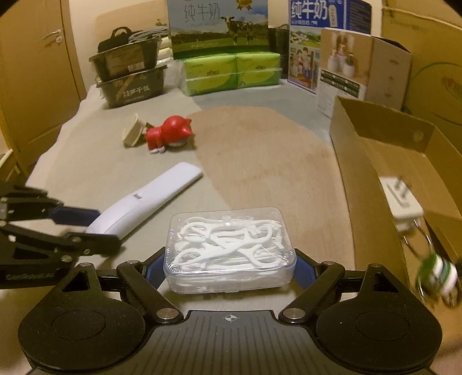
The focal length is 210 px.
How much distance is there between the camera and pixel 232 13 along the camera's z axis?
401 mm

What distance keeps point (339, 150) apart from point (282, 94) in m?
0.28

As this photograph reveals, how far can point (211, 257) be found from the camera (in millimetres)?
116

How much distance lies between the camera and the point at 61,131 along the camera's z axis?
447 mm

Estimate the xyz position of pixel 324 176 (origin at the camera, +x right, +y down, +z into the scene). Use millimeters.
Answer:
(110, -27, 236)

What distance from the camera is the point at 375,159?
0.848ft

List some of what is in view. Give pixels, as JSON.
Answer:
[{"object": "clear floss-pick box", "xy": [230, 249]}]

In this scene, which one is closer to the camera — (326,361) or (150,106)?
(326,361)

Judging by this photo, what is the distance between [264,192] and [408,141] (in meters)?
0.29

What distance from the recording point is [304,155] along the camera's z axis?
0.27m

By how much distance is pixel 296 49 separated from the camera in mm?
463

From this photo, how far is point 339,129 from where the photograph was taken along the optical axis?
0.25 metres

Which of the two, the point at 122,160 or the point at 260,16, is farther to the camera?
the point at 260,16

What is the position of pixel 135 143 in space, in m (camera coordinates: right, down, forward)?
(-0.145, -0.087, 0.305)

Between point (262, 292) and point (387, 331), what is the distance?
0.369 ft

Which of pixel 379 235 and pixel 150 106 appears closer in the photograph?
pixel 379 235

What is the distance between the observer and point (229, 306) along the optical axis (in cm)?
13.9

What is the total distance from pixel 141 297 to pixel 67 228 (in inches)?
8.01
